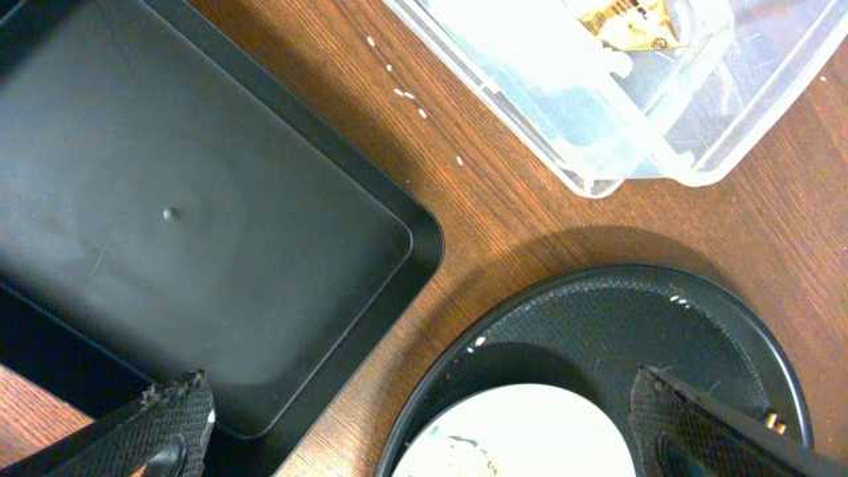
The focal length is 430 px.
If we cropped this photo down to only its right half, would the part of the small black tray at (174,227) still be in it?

No.

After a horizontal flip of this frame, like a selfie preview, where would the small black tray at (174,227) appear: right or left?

Right.

